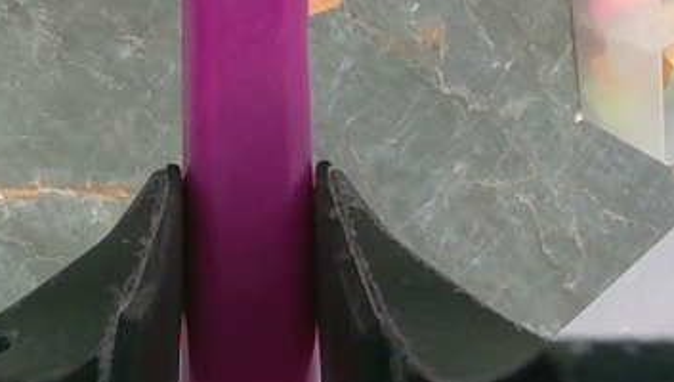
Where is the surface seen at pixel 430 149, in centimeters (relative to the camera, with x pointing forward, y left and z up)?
(42.7, -4.7, 2.2)

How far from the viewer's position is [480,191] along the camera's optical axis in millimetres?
463

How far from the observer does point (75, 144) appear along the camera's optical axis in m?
0.32

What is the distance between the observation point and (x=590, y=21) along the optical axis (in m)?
0.42

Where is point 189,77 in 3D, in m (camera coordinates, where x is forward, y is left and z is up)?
(0.141, 0.026, 0.020)

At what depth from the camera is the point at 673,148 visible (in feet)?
1.46

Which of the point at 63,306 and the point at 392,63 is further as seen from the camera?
the point at 392,63

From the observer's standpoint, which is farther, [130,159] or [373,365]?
[130,159]

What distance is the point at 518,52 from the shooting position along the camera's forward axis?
0.43 metres

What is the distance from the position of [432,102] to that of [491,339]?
0.34m

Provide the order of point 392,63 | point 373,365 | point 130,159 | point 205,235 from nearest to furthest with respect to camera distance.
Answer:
1. point 373,365
2. point 205,235
3. point 130,159
4. point 392,63

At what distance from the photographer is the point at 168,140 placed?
345 millimetres

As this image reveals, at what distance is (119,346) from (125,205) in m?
0.28

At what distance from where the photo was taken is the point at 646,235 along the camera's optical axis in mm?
568

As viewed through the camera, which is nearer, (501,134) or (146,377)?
(146,377)

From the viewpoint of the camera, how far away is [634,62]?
41.2 cm

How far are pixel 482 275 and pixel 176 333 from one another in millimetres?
397

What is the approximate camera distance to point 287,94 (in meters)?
0.14

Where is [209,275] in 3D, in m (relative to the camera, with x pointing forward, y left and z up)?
(0.134, 0.021, -0.013)

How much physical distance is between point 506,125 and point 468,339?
0.38 meters

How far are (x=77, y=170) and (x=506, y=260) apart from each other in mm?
272

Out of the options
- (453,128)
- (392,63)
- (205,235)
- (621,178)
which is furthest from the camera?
(621,178)
